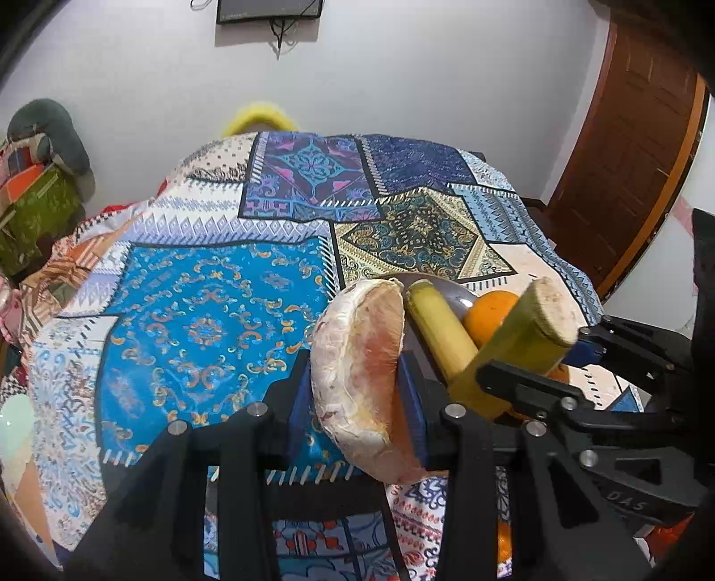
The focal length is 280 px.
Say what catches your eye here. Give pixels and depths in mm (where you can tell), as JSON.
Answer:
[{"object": "wooden door", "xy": [634, 156]}, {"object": "peeled pomelo wedge", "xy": [362, 371], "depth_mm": 101}, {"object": "patchwork tablecloth", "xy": [201, 313], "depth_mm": 218}]

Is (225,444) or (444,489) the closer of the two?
(225,444)

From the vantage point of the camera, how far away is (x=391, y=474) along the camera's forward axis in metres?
0.097

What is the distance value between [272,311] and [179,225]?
187 mm

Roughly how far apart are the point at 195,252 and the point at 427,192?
0.335 metres

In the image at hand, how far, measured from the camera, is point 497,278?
1.054ft

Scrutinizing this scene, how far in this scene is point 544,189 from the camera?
173.9 centimetres

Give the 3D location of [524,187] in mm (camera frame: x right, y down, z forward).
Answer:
(1237, -749, 1690)

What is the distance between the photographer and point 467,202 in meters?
0.429

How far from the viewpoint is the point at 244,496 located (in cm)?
4.4

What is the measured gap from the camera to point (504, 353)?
0.404 feet

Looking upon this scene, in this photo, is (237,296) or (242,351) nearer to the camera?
(242,351)

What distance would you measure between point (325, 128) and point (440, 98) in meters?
0.597

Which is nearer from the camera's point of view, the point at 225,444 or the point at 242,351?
the point at 225,444

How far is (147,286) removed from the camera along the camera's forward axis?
0.222 meters

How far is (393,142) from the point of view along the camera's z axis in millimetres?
507

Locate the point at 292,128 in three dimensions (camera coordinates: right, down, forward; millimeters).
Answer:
(-289, -698, 1035)

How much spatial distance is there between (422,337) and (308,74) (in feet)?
3.743
